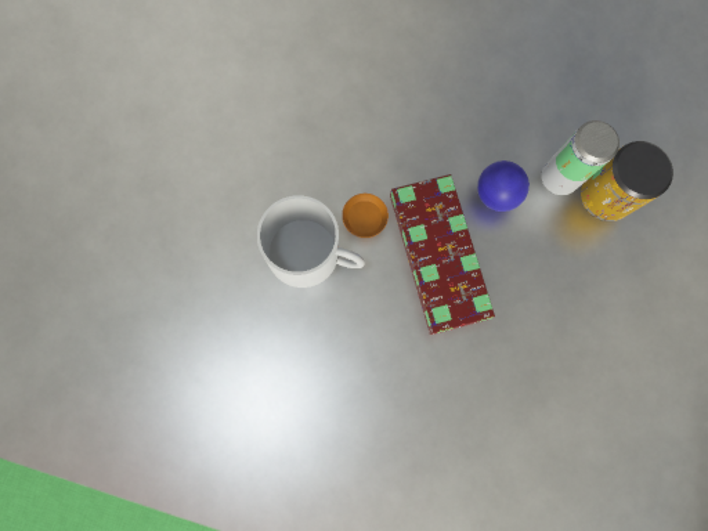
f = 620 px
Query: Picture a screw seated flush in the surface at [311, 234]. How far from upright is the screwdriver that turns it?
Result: About 0°.
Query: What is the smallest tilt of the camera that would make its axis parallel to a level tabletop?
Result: About 79°.
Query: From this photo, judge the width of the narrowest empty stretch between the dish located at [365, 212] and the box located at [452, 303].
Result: About 1 cm.
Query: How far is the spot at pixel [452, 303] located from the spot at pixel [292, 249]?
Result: About 22 cm.
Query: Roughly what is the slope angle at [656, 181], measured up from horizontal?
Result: About 0°.
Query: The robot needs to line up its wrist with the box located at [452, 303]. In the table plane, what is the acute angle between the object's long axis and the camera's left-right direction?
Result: About 75°.
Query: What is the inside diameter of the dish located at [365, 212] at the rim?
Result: About 6 cm.
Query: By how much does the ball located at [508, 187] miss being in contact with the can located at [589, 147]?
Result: About 3 cm.
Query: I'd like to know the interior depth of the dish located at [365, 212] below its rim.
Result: About 1 cm.
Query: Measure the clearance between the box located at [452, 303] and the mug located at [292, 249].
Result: About 6 cm.
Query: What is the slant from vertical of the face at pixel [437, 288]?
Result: About 90°.
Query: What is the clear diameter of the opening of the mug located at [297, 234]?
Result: About 9 cm.
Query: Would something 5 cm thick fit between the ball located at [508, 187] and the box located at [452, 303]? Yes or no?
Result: No.
